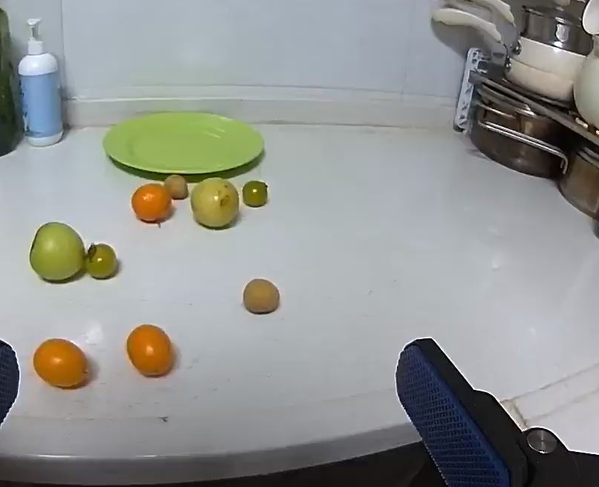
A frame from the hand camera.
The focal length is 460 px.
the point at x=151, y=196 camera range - 44 centimeters
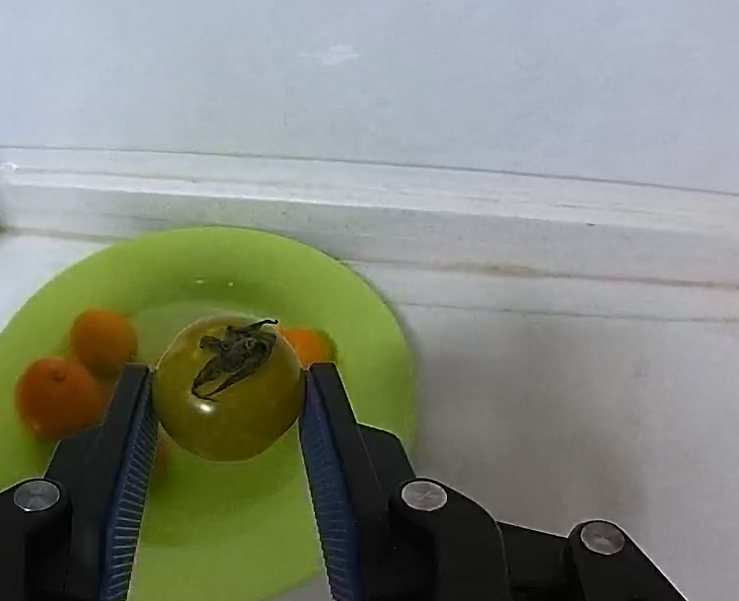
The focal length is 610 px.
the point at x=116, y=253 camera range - 33 centimeters
